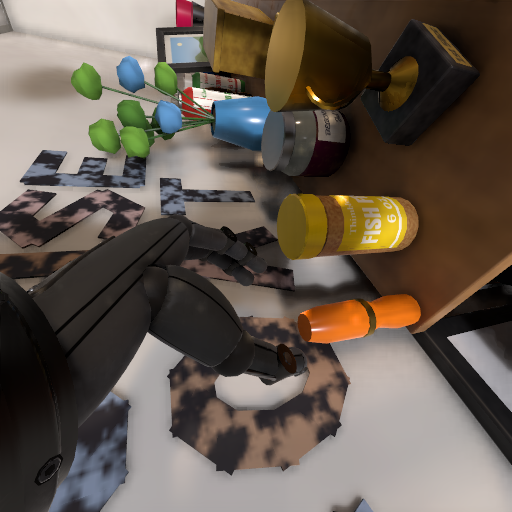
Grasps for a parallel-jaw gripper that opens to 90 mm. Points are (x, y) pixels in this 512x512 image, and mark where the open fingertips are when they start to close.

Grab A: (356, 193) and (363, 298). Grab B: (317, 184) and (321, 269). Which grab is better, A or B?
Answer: B

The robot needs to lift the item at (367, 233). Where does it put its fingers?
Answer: [[322, 180], [322, 270]]

